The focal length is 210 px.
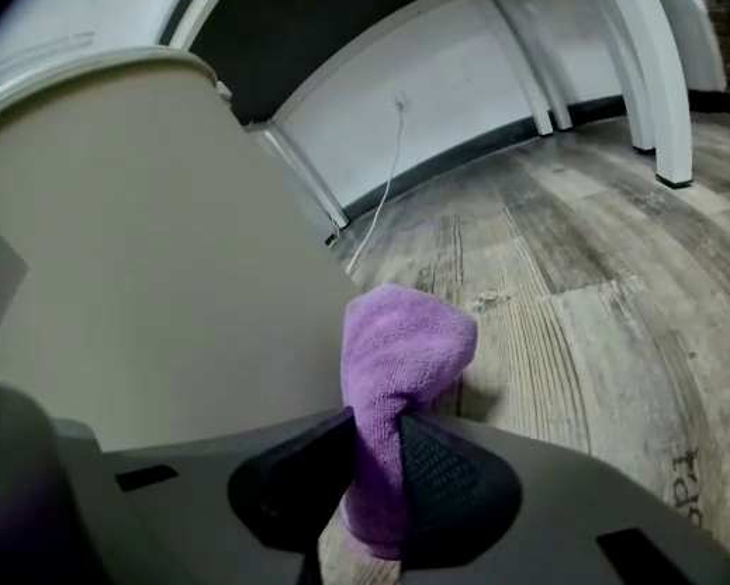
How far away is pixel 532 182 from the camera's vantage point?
0.391 metres

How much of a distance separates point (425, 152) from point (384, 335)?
3.474ft

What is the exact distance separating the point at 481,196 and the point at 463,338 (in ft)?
1.745

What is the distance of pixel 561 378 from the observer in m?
0.127

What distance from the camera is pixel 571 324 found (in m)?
0.151

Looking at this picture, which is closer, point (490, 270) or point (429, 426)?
point (429, 426)

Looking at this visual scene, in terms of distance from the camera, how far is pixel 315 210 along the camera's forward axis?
1134mm

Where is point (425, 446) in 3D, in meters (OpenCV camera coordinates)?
(0.023, 0.060, 0.069)

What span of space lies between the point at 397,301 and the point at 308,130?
4.030 feet

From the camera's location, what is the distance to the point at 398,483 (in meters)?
0.082

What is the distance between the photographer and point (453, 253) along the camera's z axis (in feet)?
1.180

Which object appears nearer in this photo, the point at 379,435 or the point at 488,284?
the point at 379,435

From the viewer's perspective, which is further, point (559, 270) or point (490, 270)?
point (490, 270)

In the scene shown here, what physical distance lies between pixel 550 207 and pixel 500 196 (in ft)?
0.513

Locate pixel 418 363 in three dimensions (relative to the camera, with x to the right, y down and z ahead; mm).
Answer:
(26, 34, 97)

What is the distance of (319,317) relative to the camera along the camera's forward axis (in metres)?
0.180

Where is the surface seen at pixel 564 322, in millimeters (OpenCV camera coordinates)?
(193, 27, 157)

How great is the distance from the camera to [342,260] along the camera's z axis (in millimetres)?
723

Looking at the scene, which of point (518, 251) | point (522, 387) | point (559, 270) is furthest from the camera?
point (518, 251)

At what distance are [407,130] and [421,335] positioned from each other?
1.070m

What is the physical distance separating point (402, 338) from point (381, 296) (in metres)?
0.029

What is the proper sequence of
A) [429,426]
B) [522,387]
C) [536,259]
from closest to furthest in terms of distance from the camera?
[429,426], [522,387], [536,259]

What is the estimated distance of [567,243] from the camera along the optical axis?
8.51 inches
